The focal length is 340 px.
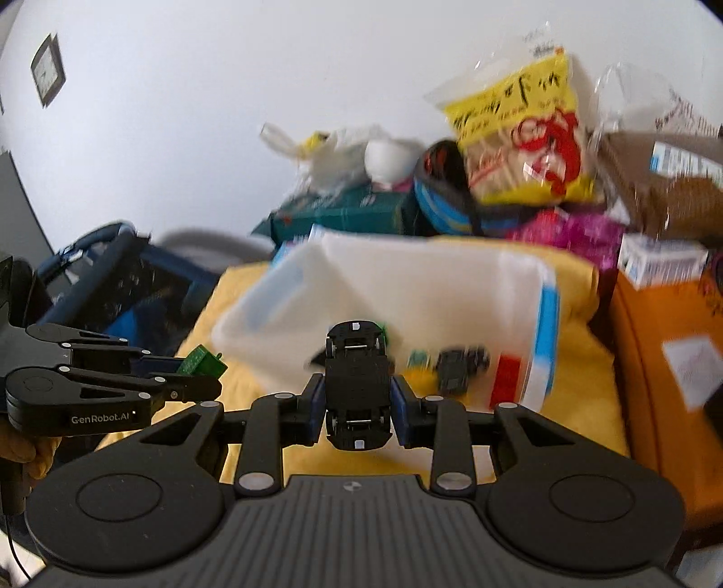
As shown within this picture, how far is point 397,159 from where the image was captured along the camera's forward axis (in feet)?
1.75

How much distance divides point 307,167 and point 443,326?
359 millimetres

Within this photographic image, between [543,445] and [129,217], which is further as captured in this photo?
[129,217]

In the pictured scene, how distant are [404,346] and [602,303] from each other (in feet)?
0.90

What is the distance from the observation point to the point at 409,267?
0.33 metres

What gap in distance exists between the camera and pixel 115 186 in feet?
3.06

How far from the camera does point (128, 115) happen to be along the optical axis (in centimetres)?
71.4

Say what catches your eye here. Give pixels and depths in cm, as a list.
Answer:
- blue label (547,326): 19.3 cm
- crinkly yellow snack bag (519,135): 39.2 cm
- wrinkly yellow cloth (583,357): 29.2 cm
- black toy car (357,385): 13.3 cm

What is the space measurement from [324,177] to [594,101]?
18.66 inches

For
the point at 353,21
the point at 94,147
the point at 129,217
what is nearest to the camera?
the point at 353,21

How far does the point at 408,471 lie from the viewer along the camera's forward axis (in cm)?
27.0

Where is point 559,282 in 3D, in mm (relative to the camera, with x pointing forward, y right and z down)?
(313, 211, -23)

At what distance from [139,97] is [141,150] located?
0.18 metres

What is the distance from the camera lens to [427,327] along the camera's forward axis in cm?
36.5

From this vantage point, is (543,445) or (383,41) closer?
(543,445)

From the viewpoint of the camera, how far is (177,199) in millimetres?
905

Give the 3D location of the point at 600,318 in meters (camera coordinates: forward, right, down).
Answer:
(0.355, 0.310, 0.017)

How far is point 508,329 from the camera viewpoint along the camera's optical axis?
311 mm
